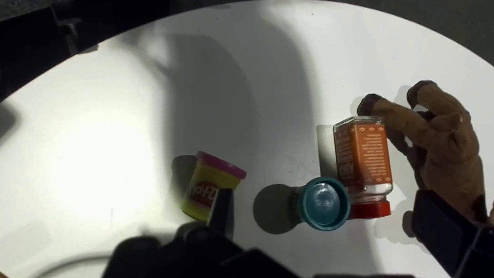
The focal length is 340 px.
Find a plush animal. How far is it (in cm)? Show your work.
Pixel: (442, 155)
Edge pixels: (417, 183), (475, 134)
Apparent size = √((475 - 417)² + (183 - 134)²) = 76 px
True size ≈ 8.8 cm
Distance = focal length · true size / apparent size = 340 · 8.8 / 76 = 39.4 cm
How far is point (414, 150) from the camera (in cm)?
41.5
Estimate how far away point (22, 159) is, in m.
0.293
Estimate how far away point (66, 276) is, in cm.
29.2
